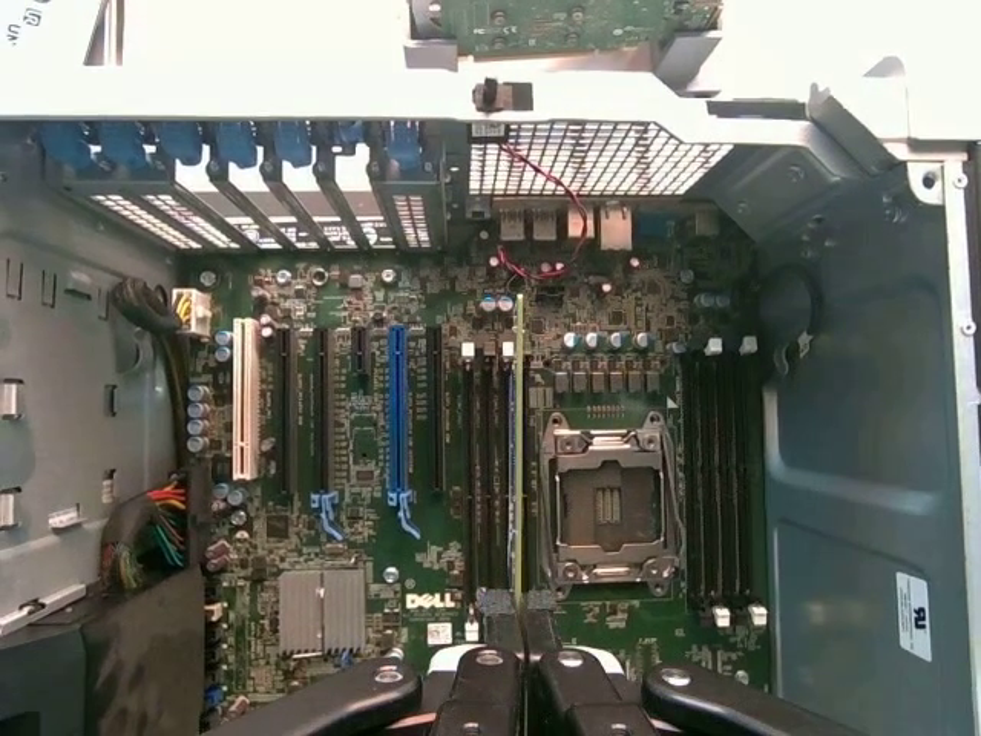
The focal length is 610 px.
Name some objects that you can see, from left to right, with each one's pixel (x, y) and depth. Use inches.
- black cable bundle: [144, 535], 11.4 in
- black cable bundle: [149, 308], 10.8 in
- green circuit board: [318, 574], 12.7 in
- metal computer case: [874, 459], 10.0 in

